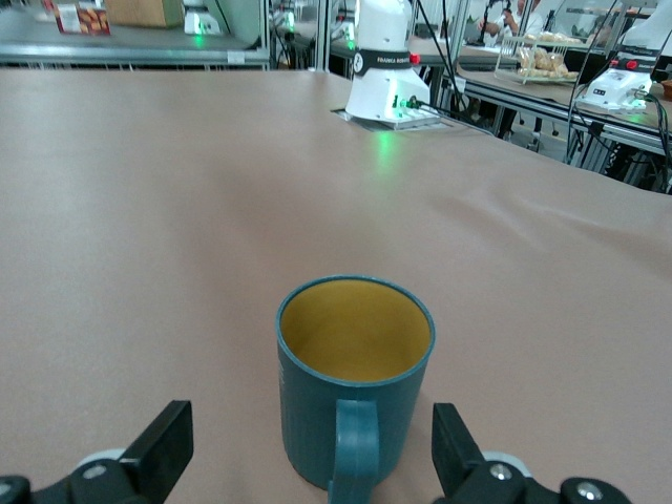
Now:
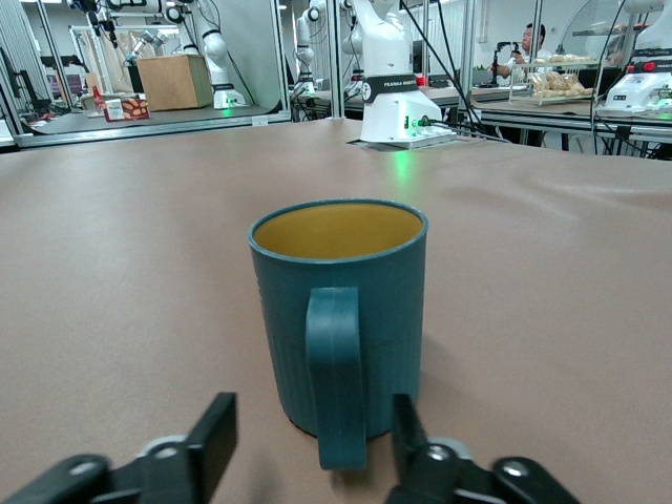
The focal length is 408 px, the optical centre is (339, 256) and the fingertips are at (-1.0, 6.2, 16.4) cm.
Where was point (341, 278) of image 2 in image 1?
[363, 394]
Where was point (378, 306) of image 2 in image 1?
[390, 407]
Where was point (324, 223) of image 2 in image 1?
[340, 300]
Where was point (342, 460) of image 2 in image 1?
out of view
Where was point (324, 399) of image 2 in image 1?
[342, 491]
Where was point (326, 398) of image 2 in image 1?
[343, 491]
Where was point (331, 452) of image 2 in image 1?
out of view
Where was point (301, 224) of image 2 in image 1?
[319, 302]
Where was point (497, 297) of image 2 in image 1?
[470, 340]
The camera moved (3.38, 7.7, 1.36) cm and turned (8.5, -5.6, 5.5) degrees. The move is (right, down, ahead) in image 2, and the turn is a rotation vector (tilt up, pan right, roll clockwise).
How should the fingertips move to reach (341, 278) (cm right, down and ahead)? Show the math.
Match in image 1: (363, 394)
Lens distortion: small
Without the rotation = (363, 394) rotated by (-8.5, 5.6, -5.5) degrees = (424, 463)
Parallax in y = 463 − 278 = 185 px
Pixels from centre = 463 − 256 = 207 px
Depth = (focal length × move down − pixels from centre × move ahead) / parallax = (408 × 7.7 − 207 × 1.36) / 185 = (3141.6 − 281.52) / 185 = 2860.08 / 185 = 15.5 cm
Right of the camera = (x − centre x) × depth / focal length = (341 − 339) × 15.5 / 408 = 0.1 cm
Down from the camera = (y − centre y) × depth / focal length = (278 − 256) × 15.5 / 408 = 0.8 cm
Offset = (right, down, depth) − fingertips = (0.1, 0.8, 15.5) − (-1.0, 6.2, 16.4) = (1.1, -5.4, -0.9) cm
If I closed now, would that point be between the fingertips? no
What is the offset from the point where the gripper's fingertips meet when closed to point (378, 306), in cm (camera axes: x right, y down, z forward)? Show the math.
Match in image 1: (390, 407)
Lens distortion: small
Without the rotation = (390, 407) rotated by (-8.5, 5.6, -5.5) degrees = (455, 476)
Parallax in y = 476 − 306 = 170 px
Pixels from centre = 476 − 256 = 220 px
Depth = (focal length × move down − pixels from centre × move ahead) / parallax = (408 × 7.7 − 220 × 1.36) / 170 = (3141.6 − 299.2) / 170 = 2842.4 / 170 = 16.7 cm
Right of the camera = (x − centre x) × depth / focal length = (378 − 339) × 16.7 / 408 = 1.6 cm
Down from the camera = (y − centre y) × depth / focal length = (306 − 256) × 16.7 / 408 = 2.0 cm
Offset = (right, down, depth) − fingertips = (1.6, 2.0, 16.7) − (-1.0, 6.2, 16.4) = (2.6, -4.2, 0.3) cm
If I closed now, would that point be between the fingertips? no
